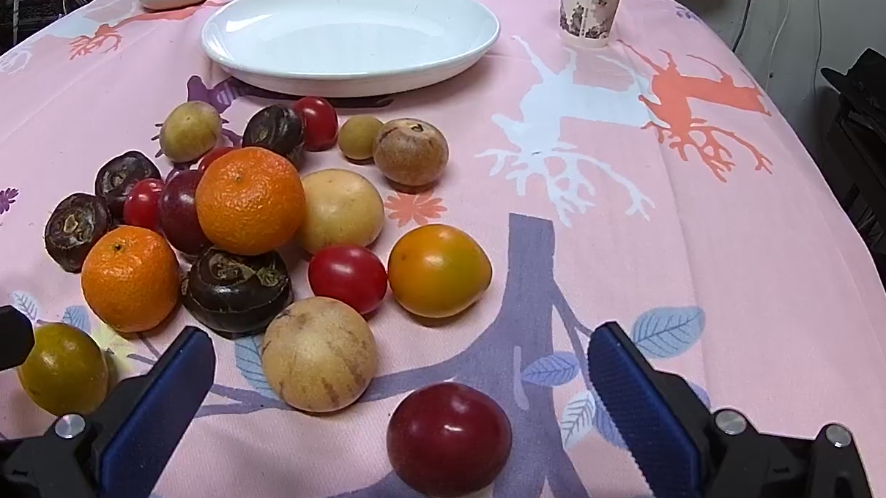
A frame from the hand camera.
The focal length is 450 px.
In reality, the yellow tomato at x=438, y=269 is 3.9 cm wide.
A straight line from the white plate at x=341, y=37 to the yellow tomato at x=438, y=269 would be 28.8 cm long.
